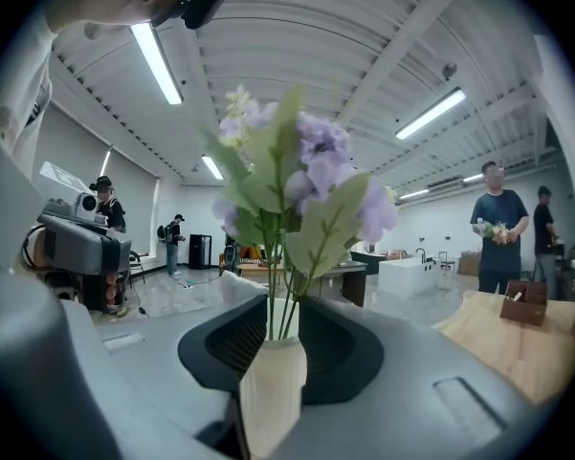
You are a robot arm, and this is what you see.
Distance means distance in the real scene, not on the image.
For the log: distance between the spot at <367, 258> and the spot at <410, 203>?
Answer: About 8.6 ft.
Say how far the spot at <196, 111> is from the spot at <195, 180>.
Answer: It comes to 9.9 ft.
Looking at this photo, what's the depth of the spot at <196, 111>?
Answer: Maybe 5.2 ft.
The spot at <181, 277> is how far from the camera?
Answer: 9.4 ft.
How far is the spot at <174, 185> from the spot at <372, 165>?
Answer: Somewhere around 18.5 ft.
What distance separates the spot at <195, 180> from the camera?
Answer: 13.5 ft.
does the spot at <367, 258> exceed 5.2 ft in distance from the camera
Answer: yep
